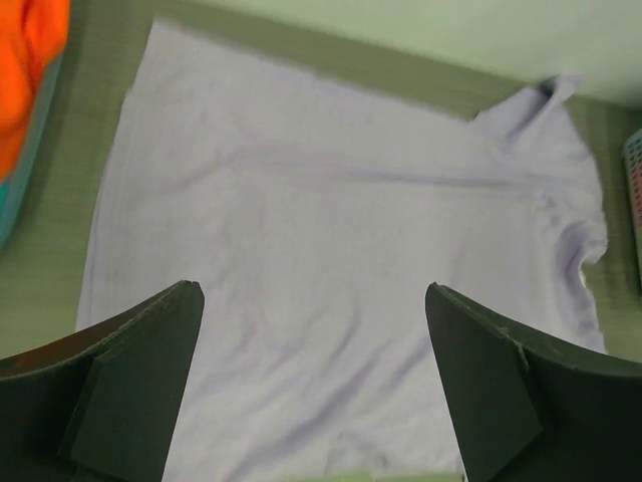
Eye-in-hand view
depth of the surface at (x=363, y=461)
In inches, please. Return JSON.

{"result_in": 15.8}

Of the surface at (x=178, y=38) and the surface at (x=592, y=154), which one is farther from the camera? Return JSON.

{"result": "surface at (x=592, y=154)"}

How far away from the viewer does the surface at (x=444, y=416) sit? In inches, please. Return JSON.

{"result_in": 17.3}

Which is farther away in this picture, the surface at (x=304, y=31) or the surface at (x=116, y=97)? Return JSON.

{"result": "surface at (x=304, y=31)"}

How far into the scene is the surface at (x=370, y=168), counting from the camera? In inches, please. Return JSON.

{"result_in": 18.4}

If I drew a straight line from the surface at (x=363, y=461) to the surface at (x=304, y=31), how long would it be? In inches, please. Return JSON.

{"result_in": 19.3}

